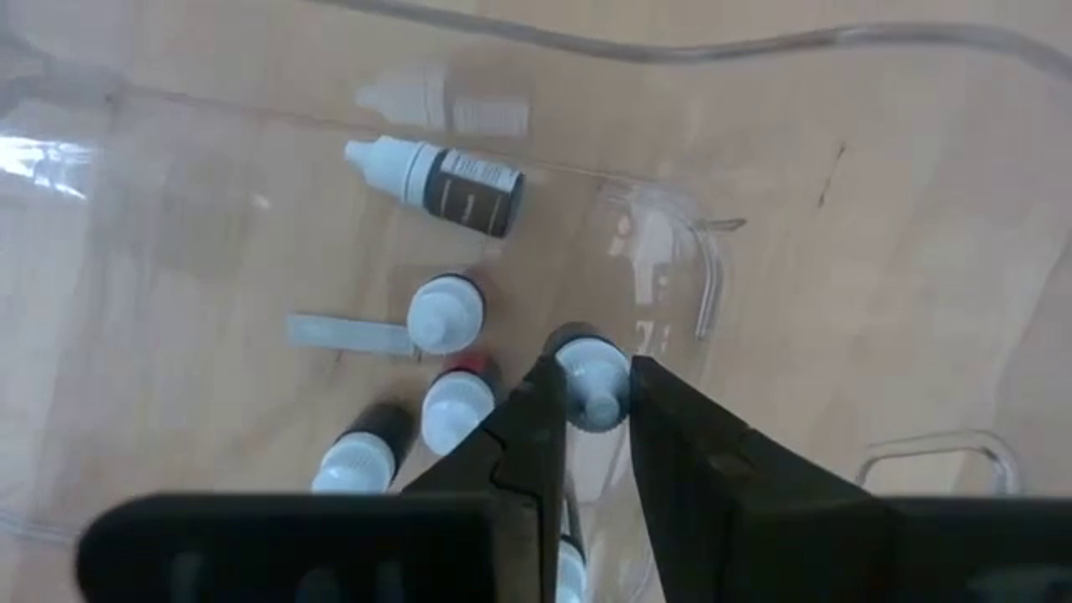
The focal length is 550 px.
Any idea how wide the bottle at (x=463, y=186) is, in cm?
1.6
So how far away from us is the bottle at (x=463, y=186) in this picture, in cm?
13.8
